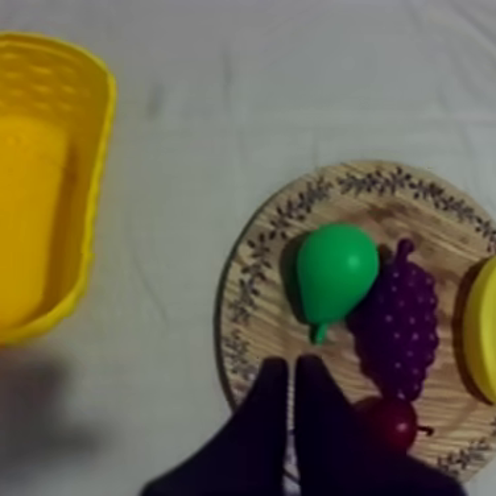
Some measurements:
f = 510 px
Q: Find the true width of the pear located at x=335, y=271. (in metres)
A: The pear located at x=335, y=271: about 0.079 metres.
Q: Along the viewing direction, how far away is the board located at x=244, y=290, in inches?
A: It's roughly 16.7 inches from the lens.
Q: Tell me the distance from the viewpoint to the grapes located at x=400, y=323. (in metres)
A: Estimated at 0.410 metres.
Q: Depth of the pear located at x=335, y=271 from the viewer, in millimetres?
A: The depth is 396 millimetres.
